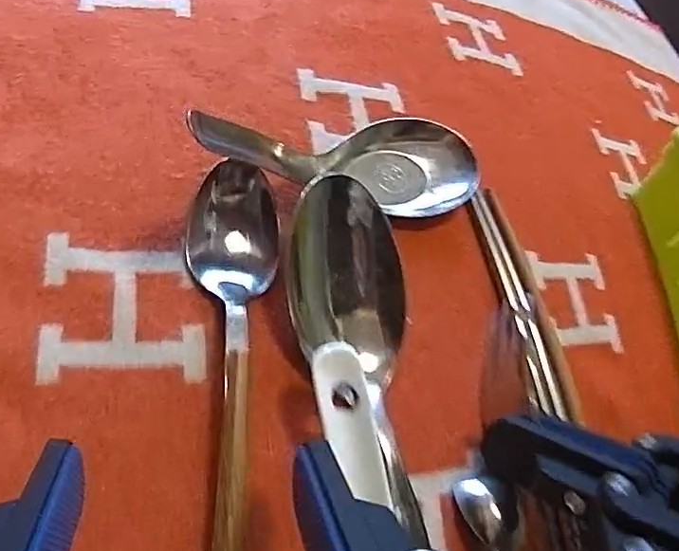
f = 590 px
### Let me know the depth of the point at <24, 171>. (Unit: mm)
159

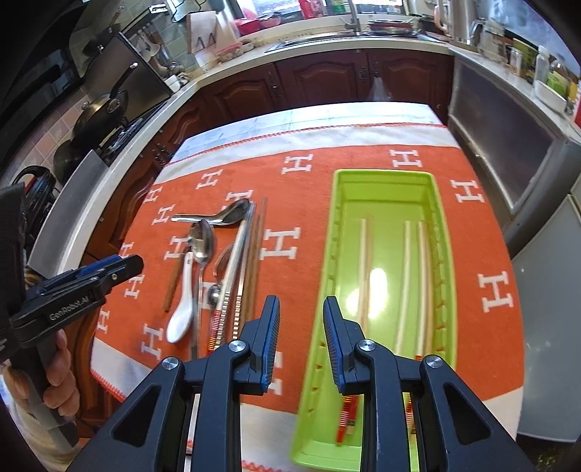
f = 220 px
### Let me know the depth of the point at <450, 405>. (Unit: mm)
47

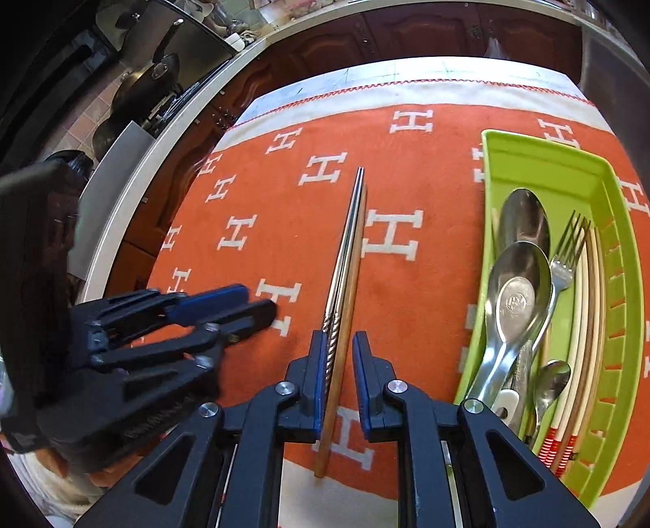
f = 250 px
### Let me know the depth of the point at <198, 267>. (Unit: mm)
276

